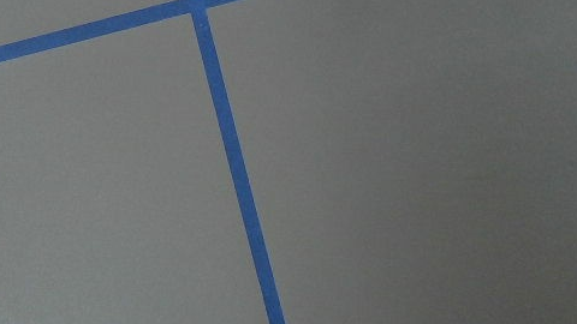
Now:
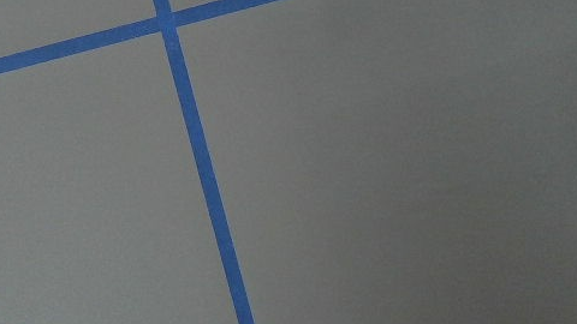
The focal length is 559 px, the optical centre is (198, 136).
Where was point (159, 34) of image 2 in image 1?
[188, 15]
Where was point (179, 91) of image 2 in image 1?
[208, 73]
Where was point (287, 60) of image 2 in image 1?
[319, 42]
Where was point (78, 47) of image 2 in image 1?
[107, 28]
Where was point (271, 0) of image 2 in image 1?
out of view
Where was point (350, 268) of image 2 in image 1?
[381, 255]
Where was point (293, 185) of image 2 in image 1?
[324, 170]
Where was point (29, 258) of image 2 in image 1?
[55, 240]
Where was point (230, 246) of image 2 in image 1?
[258, 231]
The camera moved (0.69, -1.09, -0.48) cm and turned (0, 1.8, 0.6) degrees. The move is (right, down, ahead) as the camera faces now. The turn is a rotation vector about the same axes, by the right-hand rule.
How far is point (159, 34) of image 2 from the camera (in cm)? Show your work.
In image 1: (188, 15)
Lens distortion: small
With the camera's turn undone = (188, 15) rotated by (0, -1.8, -0.6) degrees = (169, 15)
Parallax in y = 15 - 34 = -19 px
Pixels from centre = 15 - 136 = -121 px
Depth = (focal length * move down - pixels from centre * move ahead) / parallax = (559 * (-1.09) - (-121) * (-0.48)) / (-19) = (-609.31 - 58.08) / (-19) = -667.39 / (-19) = 35.1 cm
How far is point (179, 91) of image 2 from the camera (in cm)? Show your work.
In image 1: (208, 73)
Lens distortion: small
With the camera's turn undone = (208, 73) rotated by (0, -1.8, -0.6) degrees = (190, 73)
Parallax in y = 73 - 91 = -18 px
Pixels from centre = 73 - 136 = -63 px
Depth = (focal length * move down - pixels from centre * move ahead) / parallax = (559 * (-1.09) - (-63) * (-0.48)) / (-18) = (-609.31 - 30.24) / (-18) = -639.55 / (-18) = 35.5 cm
